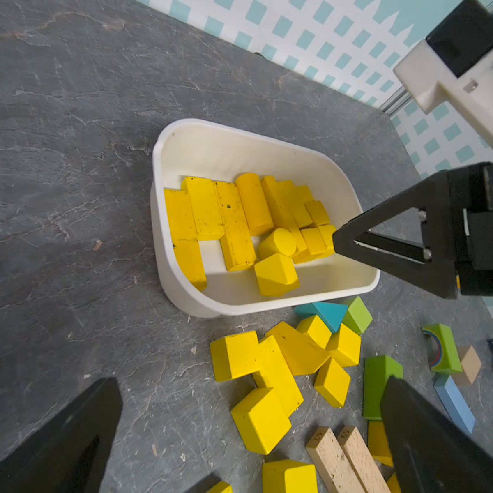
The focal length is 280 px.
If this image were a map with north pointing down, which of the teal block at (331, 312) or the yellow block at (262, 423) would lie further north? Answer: the yellow block
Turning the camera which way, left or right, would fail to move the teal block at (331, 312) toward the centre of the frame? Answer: left
